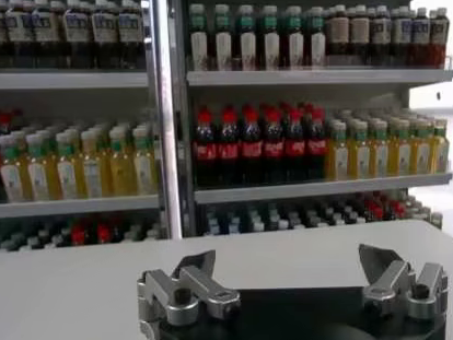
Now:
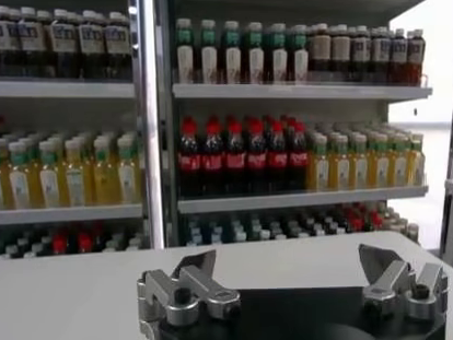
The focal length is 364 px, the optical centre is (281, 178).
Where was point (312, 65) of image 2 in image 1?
[329, 48]
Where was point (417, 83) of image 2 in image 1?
[440, 65]
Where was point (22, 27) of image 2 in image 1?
[35, 18]
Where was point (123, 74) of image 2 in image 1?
[136, 64]
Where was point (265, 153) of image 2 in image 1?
[282, 141]
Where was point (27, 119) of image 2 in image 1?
[45, 112]
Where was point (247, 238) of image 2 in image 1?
[265, 229]
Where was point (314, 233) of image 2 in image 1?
[333, 223]
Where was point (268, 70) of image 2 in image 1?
[284, 55]
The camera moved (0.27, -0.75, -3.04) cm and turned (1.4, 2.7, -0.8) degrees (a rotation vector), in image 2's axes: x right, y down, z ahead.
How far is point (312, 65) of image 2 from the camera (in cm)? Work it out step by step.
In image 1: (329, 48)
Lens distortion: small
Corrected for the turn = (329, 48) rotated by (-1.4, -2.7, 0.8) degrees = (313, 59)
Parallax in y = 59 - 65 = -6 px, too small to triangulate
Depth by eye ≈ 120.0 cm
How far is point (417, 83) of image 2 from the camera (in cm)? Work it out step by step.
In image 1: (440, 65)
Lens distortion: small
Corrected for the turn = (440, 65) rotated by (-1.4, -2.7, 0.8) degrees = (420, 79)
Parallax in y = 79 - 83 = -4 px, too small to triangulate
Depth by eye ≈ 129.0 cm
